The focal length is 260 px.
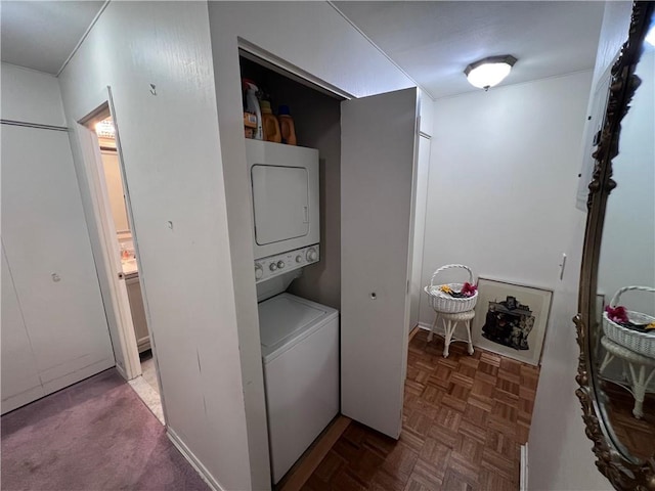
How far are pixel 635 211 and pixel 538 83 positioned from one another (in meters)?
2.10

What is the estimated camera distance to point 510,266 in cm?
231

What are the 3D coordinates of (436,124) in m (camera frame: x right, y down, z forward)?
(1.03, -1.15, 2.46)

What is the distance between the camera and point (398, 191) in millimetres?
1314

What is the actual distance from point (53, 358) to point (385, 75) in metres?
3.19

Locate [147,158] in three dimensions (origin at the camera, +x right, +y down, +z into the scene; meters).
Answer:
(-0.79, -0.39, 1.14)

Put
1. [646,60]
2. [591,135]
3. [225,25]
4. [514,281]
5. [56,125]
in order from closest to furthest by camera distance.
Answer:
[646,60] < [225,25] < [591,135] < [56,125] < [514,281]

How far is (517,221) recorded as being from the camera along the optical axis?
7.27ft

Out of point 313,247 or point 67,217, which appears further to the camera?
point 67,217

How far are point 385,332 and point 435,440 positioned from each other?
82 centimetres

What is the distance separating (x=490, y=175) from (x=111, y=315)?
11.3 feet

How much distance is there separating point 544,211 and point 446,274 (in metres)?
0.95

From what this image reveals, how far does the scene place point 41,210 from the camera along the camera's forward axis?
1868mm

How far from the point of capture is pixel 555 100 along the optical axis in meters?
1.93

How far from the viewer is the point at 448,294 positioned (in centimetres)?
240

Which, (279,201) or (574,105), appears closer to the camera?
(279,201)

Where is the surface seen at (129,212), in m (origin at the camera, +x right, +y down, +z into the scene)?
(-1.06, -0.18, 1.38)

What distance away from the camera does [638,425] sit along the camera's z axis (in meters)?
0.46

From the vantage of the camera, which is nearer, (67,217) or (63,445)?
(63,445)

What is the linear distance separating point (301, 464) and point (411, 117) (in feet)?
6.50

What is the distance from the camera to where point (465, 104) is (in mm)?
2283

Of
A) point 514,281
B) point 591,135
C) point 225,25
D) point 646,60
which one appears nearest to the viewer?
point 646,60

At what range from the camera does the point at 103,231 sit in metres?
1.93
